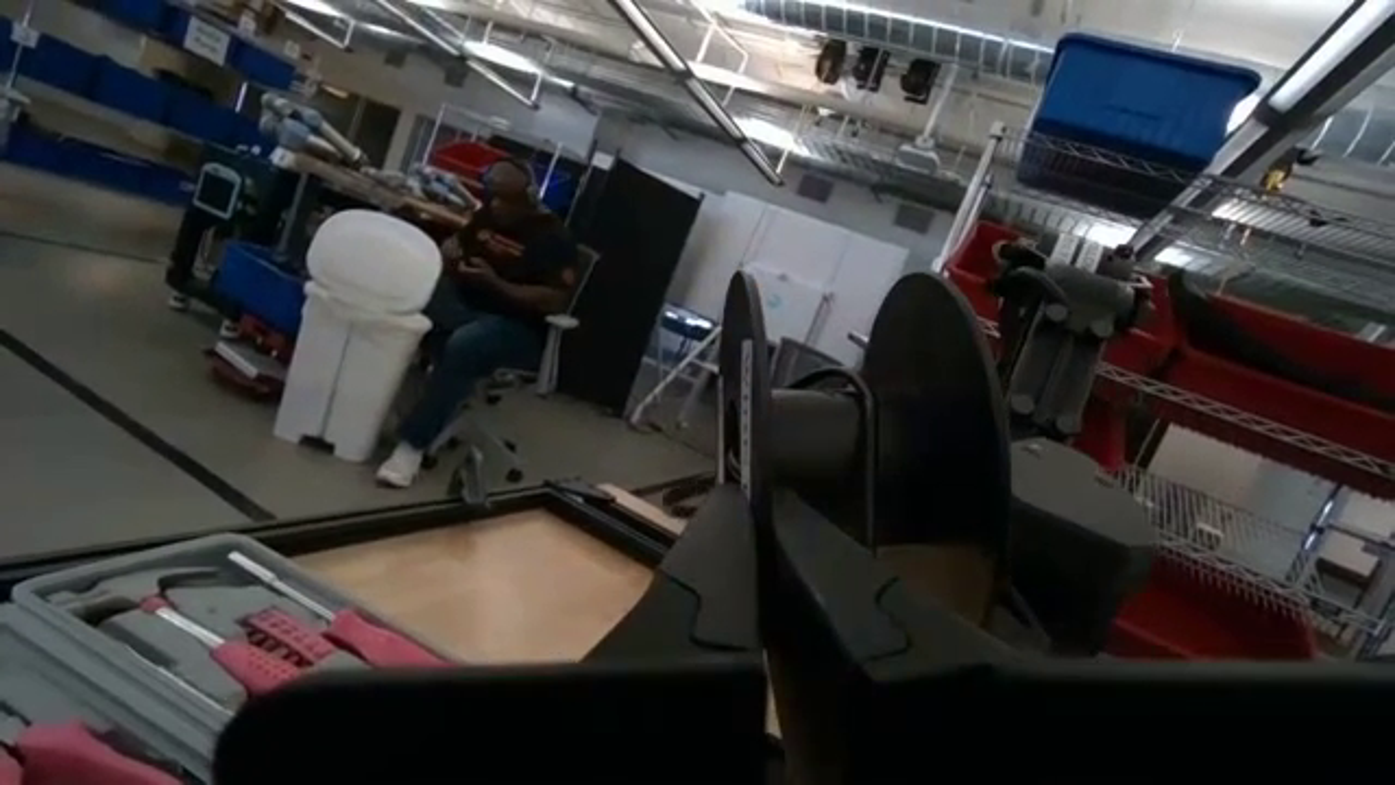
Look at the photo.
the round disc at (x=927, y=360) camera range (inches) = 5.6
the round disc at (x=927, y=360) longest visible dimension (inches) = 2.1
